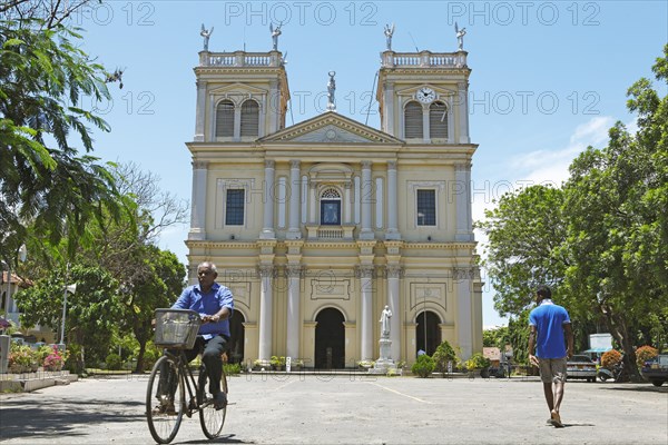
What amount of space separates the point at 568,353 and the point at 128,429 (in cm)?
537

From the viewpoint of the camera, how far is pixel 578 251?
22219 mm

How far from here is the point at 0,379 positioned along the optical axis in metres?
15.6

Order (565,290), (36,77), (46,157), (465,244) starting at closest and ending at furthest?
1. (46,157)
2. (36,77)
3. (565,290)
4. (465,244)

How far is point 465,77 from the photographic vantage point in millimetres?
41219

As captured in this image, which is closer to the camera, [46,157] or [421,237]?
[46,157]

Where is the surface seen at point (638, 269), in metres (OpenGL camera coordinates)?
(7.91, -1.23, -18.45)

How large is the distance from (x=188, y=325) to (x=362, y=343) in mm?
31976

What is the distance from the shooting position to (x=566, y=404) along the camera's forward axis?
1320 centimetres

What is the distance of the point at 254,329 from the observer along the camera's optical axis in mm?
38375

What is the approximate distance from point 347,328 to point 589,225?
1859 centimetres

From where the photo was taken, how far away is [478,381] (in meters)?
30.0

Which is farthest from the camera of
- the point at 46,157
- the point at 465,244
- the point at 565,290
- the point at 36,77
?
the point at 465,244

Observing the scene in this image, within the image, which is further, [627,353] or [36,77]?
[627,353]

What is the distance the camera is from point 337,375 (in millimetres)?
33625

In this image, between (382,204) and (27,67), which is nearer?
(27,67)

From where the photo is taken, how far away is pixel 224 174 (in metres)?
40.2

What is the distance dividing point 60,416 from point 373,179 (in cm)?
3087

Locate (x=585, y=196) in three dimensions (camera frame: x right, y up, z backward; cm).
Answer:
(782, 82, -2212)

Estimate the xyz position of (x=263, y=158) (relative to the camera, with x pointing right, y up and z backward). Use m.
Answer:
(-3.97, 3.60, -39.91)

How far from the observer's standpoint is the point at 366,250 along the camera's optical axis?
38625mm

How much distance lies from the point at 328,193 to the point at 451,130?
7.90 meters

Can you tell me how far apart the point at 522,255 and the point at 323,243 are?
1059 cm
